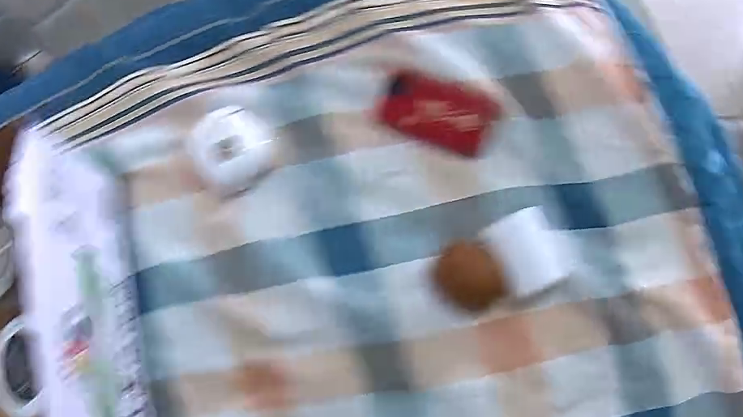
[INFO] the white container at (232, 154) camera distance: 29 cm
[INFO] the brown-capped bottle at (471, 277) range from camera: 25 cm
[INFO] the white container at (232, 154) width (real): 5 cm
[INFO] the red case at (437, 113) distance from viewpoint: 28 cm
